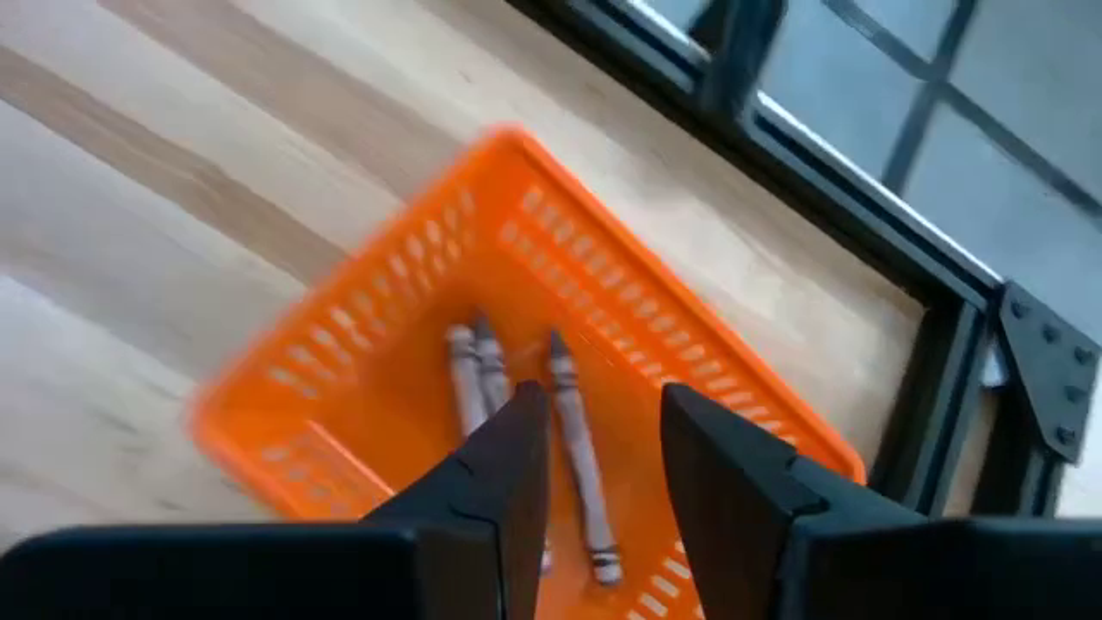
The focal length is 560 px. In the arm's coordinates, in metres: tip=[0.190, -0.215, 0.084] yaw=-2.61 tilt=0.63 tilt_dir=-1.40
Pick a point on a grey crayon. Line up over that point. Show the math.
Grey crayon: pixel (569, 396)
Going straight down, the gripper lands at: (524, 419)
Error right in the picture ~ 0.014 m
Error up in the picture ~ 0.008 m
Picture right, in the arm's axes = (cos(yaw), sin(yaw)) = (cos(-2.61), sin(-2.61)) = (-0.862, -0.507)
Picture up, in the arm's axes = (-sin(yaw), cos(yaw)) = (0.507, -0.862)
Move = error right * picture right + error up * picture up = 0.014 * (-0.862, -0.507) + 0.008 * (0.507, -0.862) = (-0.008, -0.014) m
New position = tip + move = (0.190, -0.215) + (-0.008, -0.014) = (0.182, -0.229) m
Distance to move = sqrt((-0.008)**2 + (-0.014)**2) = 0.016 m
Lined up before the move (within 0.02 m)? 0.016 < 0.02, so yes
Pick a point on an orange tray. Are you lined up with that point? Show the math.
Orange tray: pixel (328, 421)
Going straight down, the gripper lands at: (524, 419)
Error right in the picture ~ -0.066 m
Error up in the picture ~ -0.002 m
Picture right, in the arm's axes = (cos(yaw), sin(yaw)) = (cos(-2.61), sin(-2.61)) = (-0.862, -0.507)
Picture up, in the arm's axes = (-sin(yaw), cos(yaw)) = (0.507, -0.862)
Move = error right * picture right + error up * picture up = -0.066 * (-0.862, -0.507) + (-0.002) * (0.507, -0.862) = (0.056, 0.035) m
New position = tip + move = (0.190, -0.215) + (0.056, 0.035) = (0.246, -0.180) m
Distance to move = sqrt(0.056**2 + 0.035**2) = 0.066 m
Lined up (within 0.02 m)? 0.066 >= 0.02, so no
